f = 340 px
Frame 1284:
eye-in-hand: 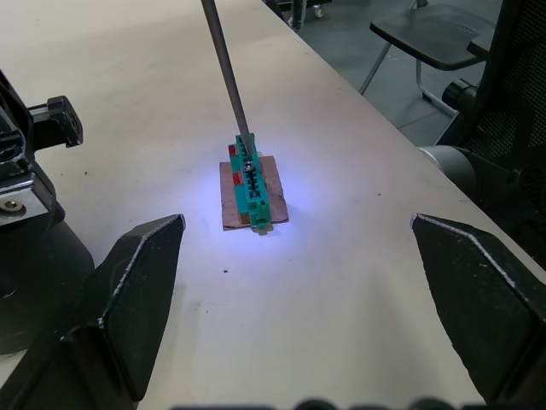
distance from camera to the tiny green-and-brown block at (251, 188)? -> I'd estimate 0.143 meters.
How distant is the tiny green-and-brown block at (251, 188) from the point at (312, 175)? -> Best guess: 0.036 meters.
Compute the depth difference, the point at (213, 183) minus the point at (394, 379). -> My estimate is 0.059 meters.
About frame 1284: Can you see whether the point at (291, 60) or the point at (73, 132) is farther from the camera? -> The point at (291, 60) sits farther back.
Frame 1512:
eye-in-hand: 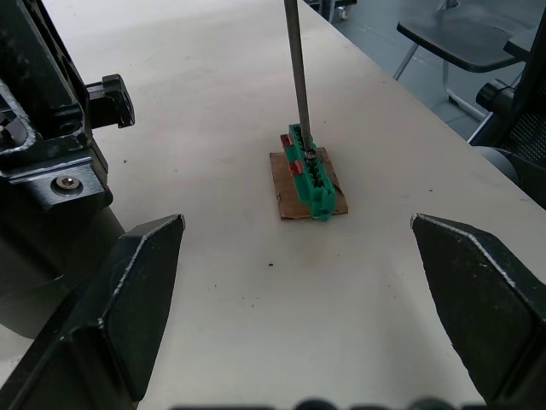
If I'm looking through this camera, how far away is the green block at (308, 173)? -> Roughly 0.133 meters.
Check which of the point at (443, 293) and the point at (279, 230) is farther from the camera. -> The point at (279, 230) is farther.
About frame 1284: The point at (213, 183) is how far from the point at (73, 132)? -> Somewhere around 0.072 meters.
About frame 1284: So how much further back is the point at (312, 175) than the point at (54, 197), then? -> Depth difference is 0.077 meters.
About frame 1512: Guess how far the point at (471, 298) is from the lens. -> The depth is 0.072 meters.
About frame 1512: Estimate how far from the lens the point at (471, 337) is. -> Maybe 0.073 meters.
